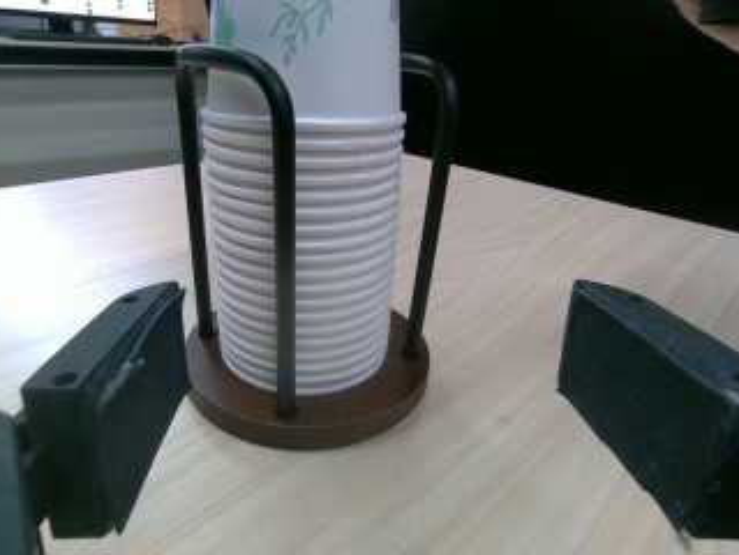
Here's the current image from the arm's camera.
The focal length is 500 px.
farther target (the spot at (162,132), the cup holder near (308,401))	spot at (162,132)
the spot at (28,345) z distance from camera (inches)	8
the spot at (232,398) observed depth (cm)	18
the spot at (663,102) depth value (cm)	67
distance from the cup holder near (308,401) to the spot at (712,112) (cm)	67
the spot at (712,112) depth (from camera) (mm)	636
